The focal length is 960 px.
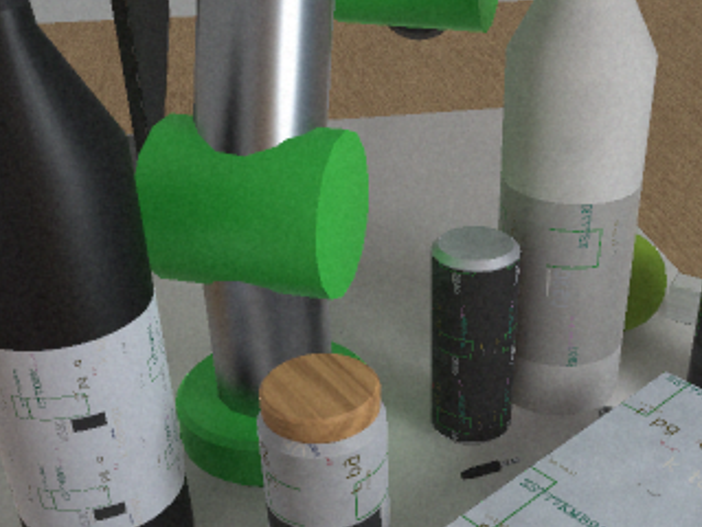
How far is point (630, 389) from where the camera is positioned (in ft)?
2.14

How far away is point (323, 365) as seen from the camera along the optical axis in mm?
487

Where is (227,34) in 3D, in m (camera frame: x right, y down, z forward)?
(-0.063, -0.118, 0.514)

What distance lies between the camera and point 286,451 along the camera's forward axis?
1.506 feet

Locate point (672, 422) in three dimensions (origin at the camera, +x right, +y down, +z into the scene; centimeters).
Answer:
(18.1, 8.9, 52.3)

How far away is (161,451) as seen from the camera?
1.645ft

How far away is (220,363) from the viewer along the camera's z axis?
1.923 ft

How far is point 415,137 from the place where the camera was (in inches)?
42.88

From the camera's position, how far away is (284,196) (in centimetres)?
50.7

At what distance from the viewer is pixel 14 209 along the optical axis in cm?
41.1

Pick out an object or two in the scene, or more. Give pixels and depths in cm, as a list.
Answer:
- jar (325, 473): 45.9 cm
